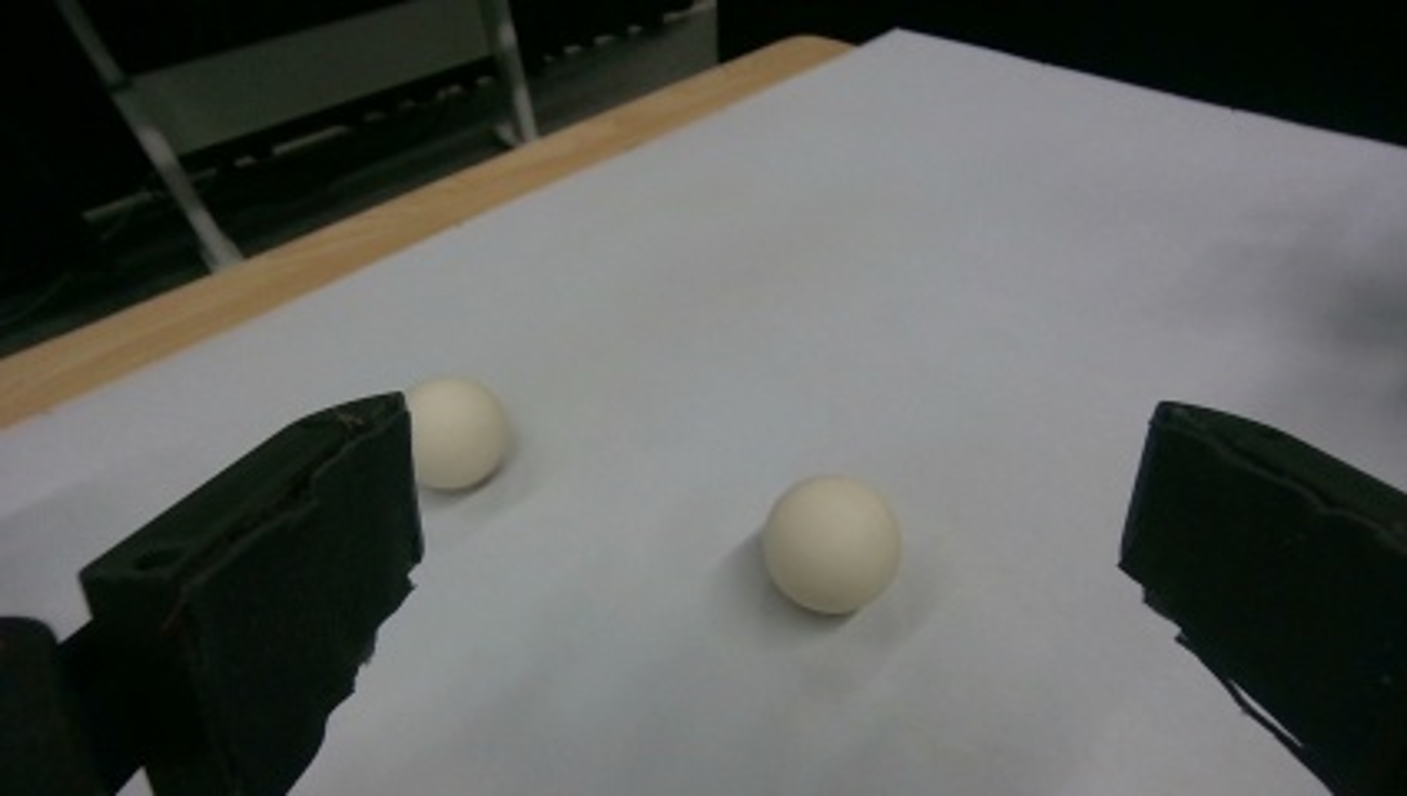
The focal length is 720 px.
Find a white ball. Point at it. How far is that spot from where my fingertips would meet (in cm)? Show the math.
Where the fingertips would meet: at (764, 446), depth: about 11.4 cm
White ball: at (834, 542), depth: about 19.7 cm
Forward = object depth - fingertip depth = 19.7 - 11.4 = 8.3 cm
Right of the fingertips: about 2.6 cm
Down from the fingertips: about 3.2 cm
Straight-line distance = sqrt(forward^2 + right^2 + down^2) = sqrt(8.3^2 + 2.6^2 + 3.2^2) = 9.3 cm
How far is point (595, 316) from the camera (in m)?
0.329
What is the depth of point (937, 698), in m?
0.199
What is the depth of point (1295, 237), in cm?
34.4
